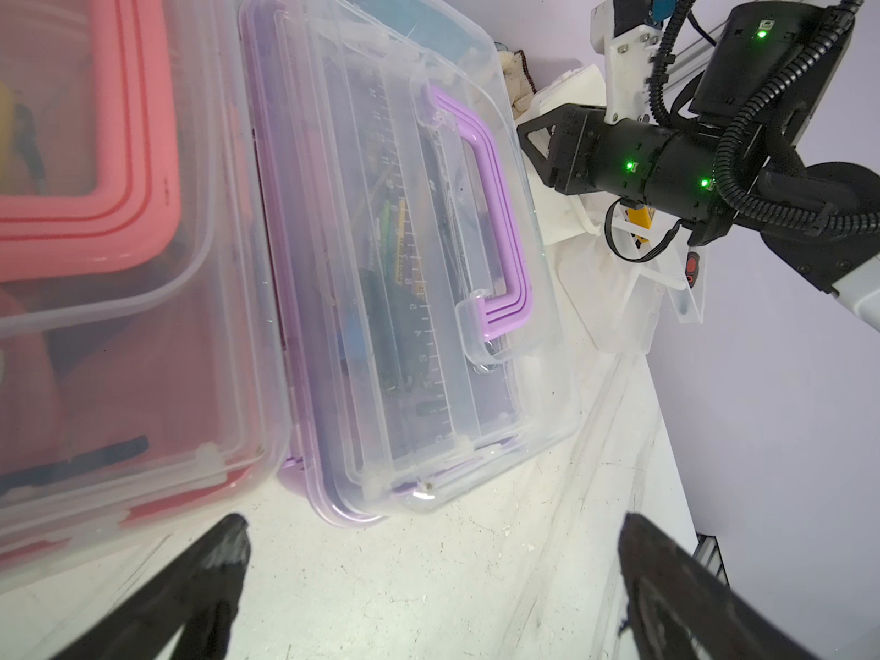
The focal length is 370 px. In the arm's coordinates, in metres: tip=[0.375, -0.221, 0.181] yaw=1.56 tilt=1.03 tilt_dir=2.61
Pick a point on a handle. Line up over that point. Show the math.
Handle: at (504, 310)
Where the gripper would land: (258, 504)
Error right in the picture ≈ 0.070 m
Error up in the picture ≈ 0.090 m
Picture right, in the arm's axes = (cos(yaw), sin(yaw)) = (cos(1.56), sin(1.56)) = (0.011, 1.000)
Picture up, in the arm's axes = (-sin(yaw), cos(yaw)) = (-1.000, 0.011)
Move = error right × picture right + error up × picture up = 0.070 × (0.011, 1.000) + 0.090 × (-1.000, 0.011) = (-0.089, 0.071) m
New position = tip + move = (0.375, -0.221) + (-0.089, 0.071) = (0.286, -0.150) m
Length of the move = √((-0.089)² + 0.071²) = 0.114 m
Already lined up (within 0.02 m)? 0.114 ≥ 0.02, so no
